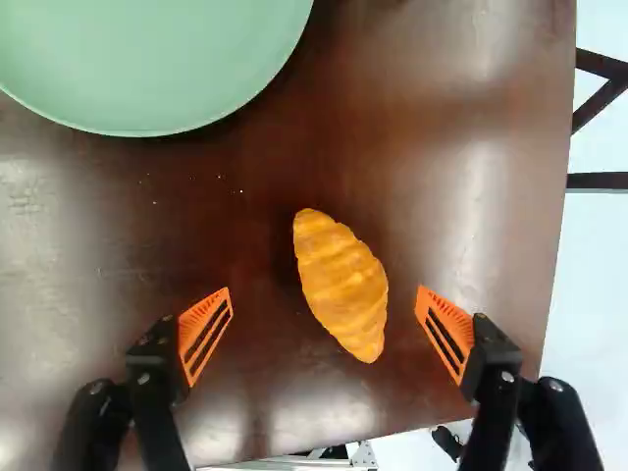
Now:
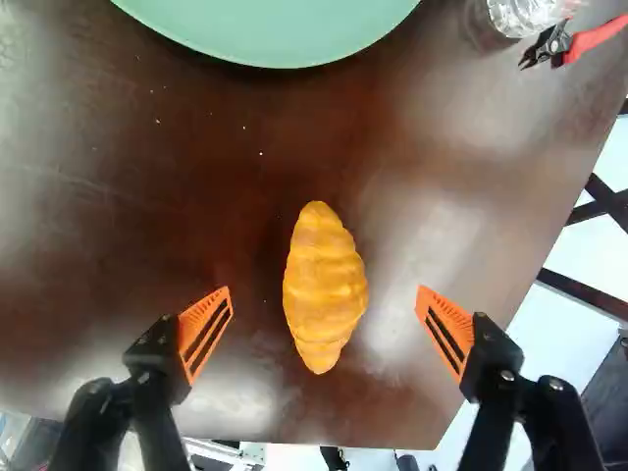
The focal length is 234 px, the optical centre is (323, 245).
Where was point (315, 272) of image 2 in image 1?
[324, 272]
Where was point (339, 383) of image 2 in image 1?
[400, 365]
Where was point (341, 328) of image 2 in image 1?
[370, 312]
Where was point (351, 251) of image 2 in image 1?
[351, 241]
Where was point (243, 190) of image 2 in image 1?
[240, 227]
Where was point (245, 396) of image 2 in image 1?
[316, 404]
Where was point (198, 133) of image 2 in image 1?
[187, 197]
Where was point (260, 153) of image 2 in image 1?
[241, 191]
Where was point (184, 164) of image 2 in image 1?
[186, 226]
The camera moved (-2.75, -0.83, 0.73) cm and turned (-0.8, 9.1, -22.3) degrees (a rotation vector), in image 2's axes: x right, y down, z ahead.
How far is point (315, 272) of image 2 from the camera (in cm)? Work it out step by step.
In image 1: (324, 272)
Lens distortion: small
Without the rotation = (324, 272) rotated by (0.8, -9.1, 22.3) degrees = (278, 260)
Shift in x = 278 - 315 = -37 px
Pixels from centre = 278 - 323 = -45 px
Depth = (focal length × move right - pixels from centre × move ahead) / shift = (234 × (-2.75) - (-45) × 0.73) / (-37) = (-643.5 - (-32.85)) / (-37) = -610.65 / (-37) = 16.5 cm
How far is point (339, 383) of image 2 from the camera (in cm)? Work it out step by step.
In image 1: (400, 365)
Lens distortion: small
Without the rotation = (400, 365) rotated by (0.8, -9.1, 22.3) degrees = (313, 371)
Shift in x = 313 - 339 = -26 px
Pixels from centre = 313 - 323 = -10 px
Depth = (focal length × move right - pixels from centre × move ahead) / shift = (234 × (-2.75) - (-10) × 0.73) / (-26) = (-643.5 - (-7.3)) / (-26) = -636.2 / (-26) = 24.5 cm
